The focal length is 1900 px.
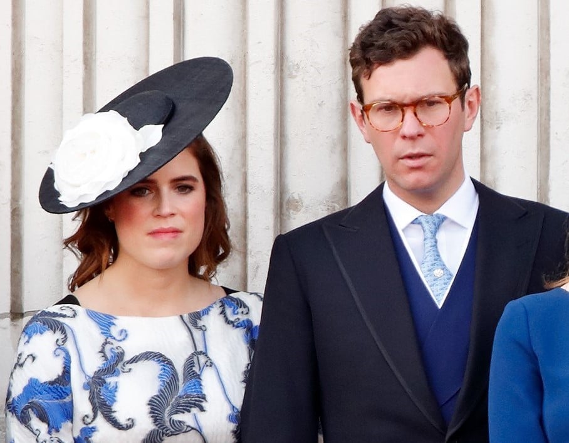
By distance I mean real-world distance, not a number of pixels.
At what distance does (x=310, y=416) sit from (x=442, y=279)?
501 millimetres

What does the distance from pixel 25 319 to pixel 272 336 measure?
72.7 inches

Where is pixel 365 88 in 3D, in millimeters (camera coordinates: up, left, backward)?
(352, -212, -5002)

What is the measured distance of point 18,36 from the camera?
6.60 m

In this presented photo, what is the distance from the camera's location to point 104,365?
5.12 metres

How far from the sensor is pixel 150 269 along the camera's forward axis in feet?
17.8

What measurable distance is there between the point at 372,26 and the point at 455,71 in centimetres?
28

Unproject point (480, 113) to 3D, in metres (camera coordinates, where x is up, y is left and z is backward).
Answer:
(0.37, -0.68, -6.52)

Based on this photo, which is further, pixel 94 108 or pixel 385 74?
pixel 94 108

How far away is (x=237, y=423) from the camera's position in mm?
5250

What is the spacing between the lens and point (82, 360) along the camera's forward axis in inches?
200

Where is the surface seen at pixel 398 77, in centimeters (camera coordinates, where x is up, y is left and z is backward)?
(37, -29, -486)

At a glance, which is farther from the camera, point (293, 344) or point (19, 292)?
point (19, 292)

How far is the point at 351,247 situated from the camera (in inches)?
198

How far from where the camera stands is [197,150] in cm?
547

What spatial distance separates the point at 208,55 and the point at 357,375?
2.14 m

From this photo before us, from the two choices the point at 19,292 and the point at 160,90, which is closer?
the point at 160,90

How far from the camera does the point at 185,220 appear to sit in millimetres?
5267

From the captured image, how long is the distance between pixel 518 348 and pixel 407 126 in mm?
871

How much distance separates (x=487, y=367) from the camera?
15.2ft

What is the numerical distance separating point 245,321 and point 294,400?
738mm
